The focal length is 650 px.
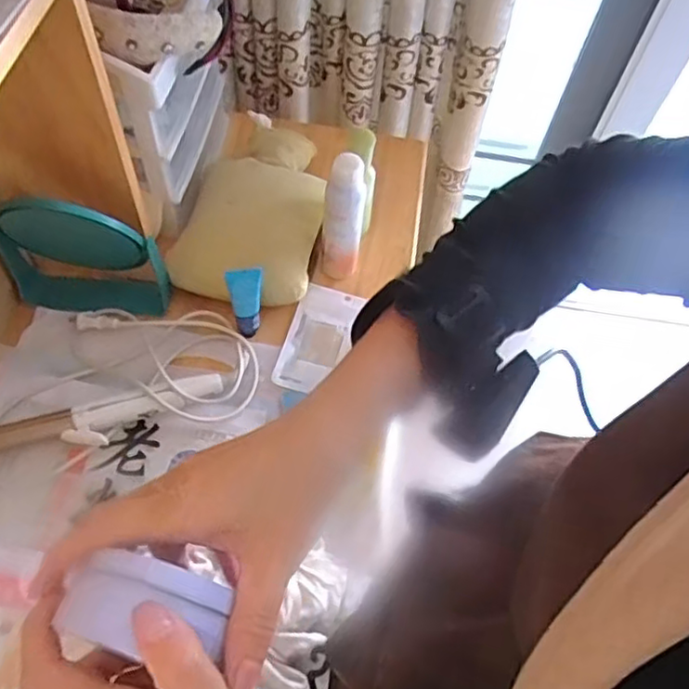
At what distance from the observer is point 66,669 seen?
252 mm

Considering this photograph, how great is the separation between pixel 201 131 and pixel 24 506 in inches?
18.83

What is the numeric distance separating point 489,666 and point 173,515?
154 mm

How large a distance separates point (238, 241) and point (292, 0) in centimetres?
36.5

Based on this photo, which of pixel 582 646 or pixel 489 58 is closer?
pixel 582 646

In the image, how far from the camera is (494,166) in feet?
4.57

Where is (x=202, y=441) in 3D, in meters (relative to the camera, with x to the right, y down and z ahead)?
(-0.147, 0.101, 0.675)

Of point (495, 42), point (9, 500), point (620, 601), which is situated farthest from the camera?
point (495, 42)

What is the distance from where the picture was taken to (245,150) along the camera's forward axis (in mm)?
866

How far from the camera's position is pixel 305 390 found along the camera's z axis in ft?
2.33

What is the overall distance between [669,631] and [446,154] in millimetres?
1025

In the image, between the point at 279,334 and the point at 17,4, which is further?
the point at 279,334

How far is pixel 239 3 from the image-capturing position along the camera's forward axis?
92.4 centimetres

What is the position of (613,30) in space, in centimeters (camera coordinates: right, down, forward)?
(58.3, -68.1, 140.8)

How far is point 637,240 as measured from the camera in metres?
0.35

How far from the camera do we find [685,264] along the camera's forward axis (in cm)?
32.9

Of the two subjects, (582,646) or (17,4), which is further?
(17,4)

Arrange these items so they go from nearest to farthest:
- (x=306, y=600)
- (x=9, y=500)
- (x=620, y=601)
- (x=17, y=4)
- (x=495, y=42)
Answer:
(x=620, y=601) < (x=17, y=4) < (x=306, y=600) < (x=9, y=500) < (x=495, y=42)

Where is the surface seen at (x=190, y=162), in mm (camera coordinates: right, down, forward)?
(-186, -219, 785)

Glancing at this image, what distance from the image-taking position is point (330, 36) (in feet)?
3.17

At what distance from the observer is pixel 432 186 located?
3.789 ft

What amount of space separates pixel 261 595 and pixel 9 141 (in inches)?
20.90

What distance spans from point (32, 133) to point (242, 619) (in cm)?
51.8
